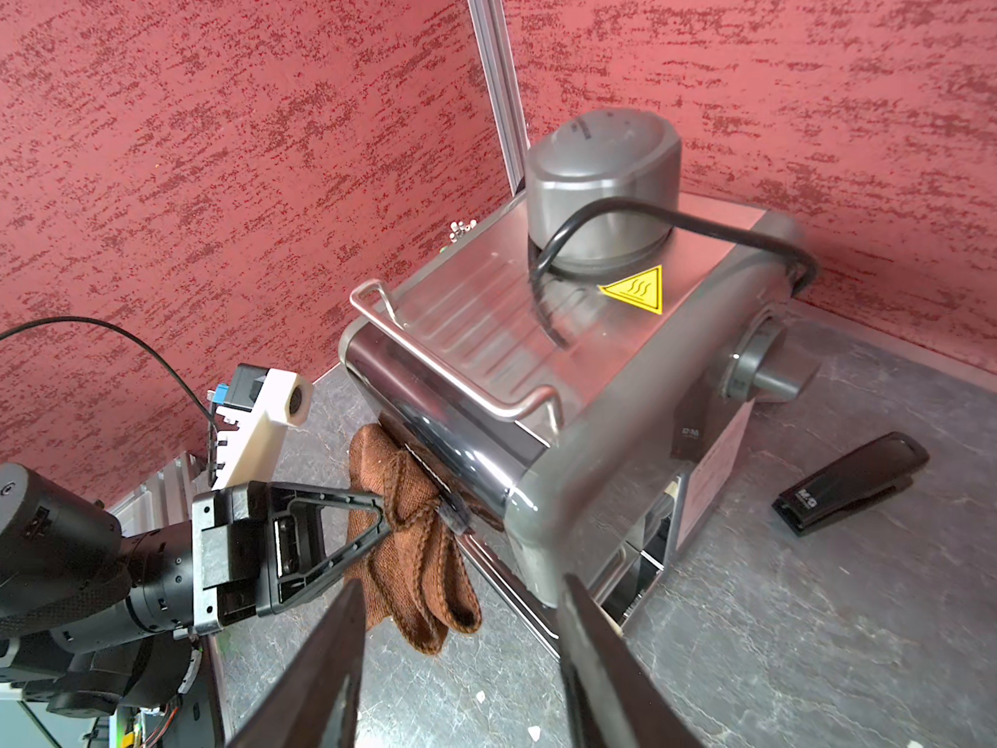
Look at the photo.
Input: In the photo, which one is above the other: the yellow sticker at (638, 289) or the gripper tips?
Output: the yellow sticker at (638, 289)
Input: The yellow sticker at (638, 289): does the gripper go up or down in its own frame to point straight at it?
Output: up
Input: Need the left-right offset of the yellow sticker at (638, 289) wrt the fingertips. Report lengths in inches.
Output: 3.3in to the right
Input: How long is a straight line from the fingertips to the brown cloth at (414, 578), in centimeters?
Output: 14.8cm
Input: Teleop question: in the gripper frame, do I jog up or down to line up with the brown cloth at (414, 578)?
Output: down
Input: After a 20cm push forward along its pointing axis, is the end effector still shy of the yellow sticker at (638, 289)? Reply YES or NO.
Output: NO
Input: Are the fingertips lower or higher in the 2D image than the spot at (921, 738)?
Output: higher
